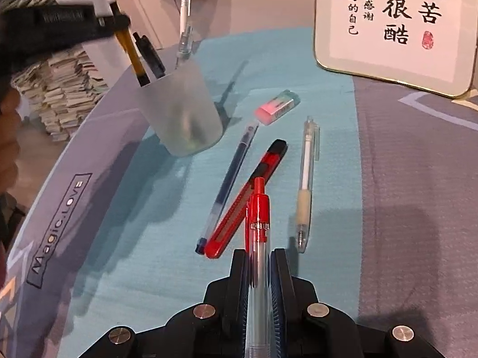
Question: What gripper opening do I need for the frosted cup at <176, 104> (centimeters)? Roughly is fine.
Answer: 6cm wide.

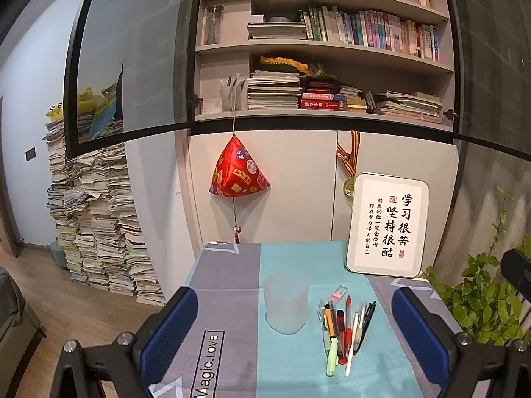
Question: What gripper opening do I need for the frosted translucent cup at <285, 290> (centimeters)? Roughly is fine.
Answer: 7cm wide.

